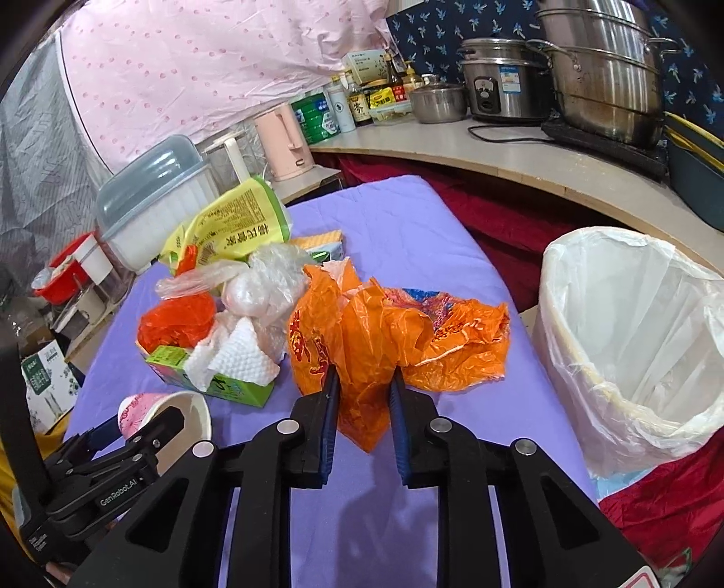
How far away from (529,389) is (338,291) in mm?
151

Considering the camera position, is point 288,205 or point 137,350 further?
point 288,205

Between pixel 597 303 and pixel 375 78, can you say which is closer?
pixel 597 303

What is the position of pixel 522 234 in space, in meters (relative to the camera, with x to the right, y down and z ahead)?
(0.281, -0.123, 0.429)

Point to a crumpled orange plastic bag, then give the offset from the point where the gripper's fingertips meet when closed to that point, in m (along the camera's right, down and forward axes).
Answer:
[385,335], offset (0.007, -0.024, -0.018)

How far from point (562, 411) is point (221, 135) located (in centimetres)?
110.4

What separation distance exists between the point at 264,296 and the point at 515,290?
1.700ft

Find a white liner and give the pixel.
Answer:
(634,344)

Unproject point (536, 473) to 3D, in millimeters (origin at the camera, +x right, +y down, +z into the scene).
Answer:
(44, 44, 52)

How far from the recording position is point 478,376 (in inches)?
7.02

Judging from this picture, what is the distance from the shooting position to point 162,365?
0.217m

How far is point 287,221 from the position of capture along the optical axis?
0.294 m

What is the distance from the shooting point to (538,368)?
177mm

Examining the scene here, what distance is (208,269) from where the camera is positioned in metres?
0.206

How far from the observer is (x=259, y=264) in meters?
0.206

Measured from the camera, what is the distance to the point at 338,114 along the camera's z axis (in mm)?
847

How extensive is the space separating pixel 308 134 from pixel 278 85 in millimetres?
255

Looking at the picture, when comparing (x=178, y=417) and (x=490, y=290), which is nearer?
(x=178, y=417)

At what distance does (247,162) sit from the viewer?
830mm
